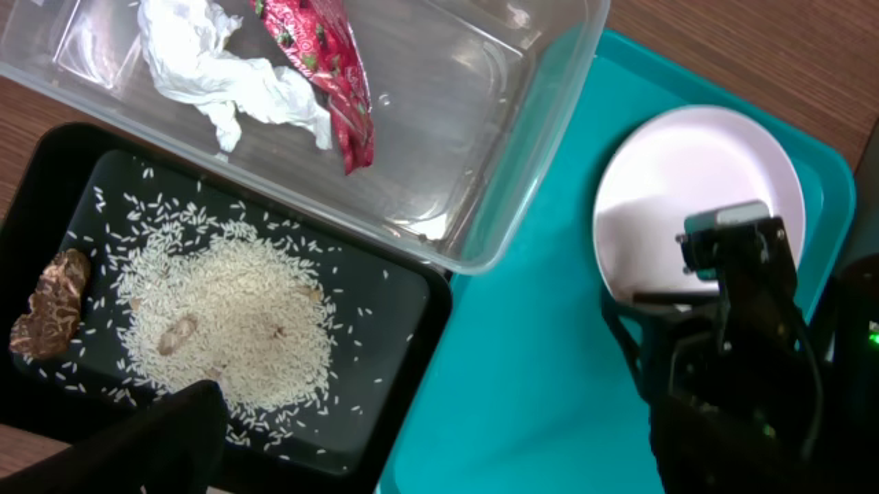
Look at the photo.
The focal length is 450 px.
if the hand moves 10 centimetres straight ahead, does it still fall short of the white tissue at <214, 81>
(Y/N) Y
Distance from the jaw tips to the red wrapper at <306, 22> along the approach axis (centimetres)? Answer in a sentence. Moving straight along its axis, the tool tip reaches the level of the red wrapper at <306, 22> after 24.5 centimetres.
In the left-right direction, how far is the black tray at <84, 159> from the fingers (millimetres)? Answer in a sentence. The side-to-side move that centers the gripper on the black tray at <84, 159> is 237 millimetres to the left.
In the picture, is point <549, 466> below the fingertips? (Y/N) Y.
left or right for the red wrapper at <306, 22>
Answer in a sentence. To line up with the red wrapper at <306, 22>, the gripper must shift left.
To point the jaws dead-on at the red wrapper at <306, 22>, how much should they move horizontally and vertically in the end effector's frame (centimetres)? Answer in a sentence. The alignment correction needed for the red wrapper at <306, 22> in the end effector's frame is 8.6 centimetres to the left and 7.7 centimetres up.
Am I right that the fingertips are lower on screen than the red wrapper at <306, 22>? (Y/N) Y.
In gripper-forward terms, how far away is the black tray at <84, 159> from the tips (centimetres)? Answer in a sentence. The forward offset of the black tray at <84, 159> from the gripper's fingertips along the gripper's axis is 21.7 centimetres.
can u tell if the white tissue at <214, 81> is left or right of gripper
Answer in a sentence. With respect to the fingers, the white tissue at <214, 81> is located on the left.
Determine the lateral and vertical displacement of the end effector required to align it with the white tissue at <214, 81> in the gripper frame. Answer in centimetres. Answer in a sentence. To line the gripper up with the white tissue at <214, 81> in its own frame, it should move 13.9 centimetres to the left and 4.5 centimetres up.
